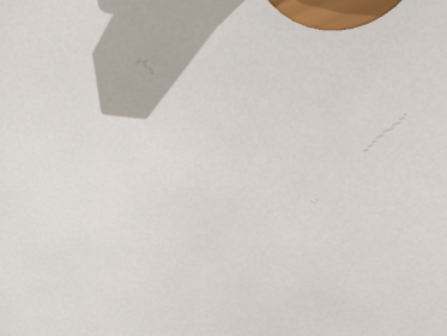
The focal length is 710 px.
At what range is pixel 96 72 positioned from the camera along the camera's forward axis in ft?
0.441

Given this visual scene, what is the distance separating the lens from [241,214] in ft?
0.468

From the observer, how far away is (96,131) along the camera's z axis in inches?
5.48

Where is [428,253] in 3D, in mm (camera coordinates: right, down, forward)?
(40, 17, 141)

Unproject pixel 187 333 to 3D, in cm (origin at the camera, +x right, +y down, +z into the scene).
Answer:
(-0.8, 3.6, 15.6)

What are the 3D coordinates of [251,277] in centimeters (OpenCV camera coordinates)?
(0.6, 2.3, 14.8)

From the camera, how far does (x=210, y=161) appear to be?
0.456ft

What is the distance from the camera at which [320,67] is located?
129 mm

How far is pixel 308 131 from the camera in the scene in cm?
13.4

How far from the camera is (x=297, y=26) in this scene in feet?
0.416

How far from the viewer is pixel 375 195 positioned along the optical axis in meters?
0.138

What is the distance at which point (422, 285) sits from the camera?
0.473 ft
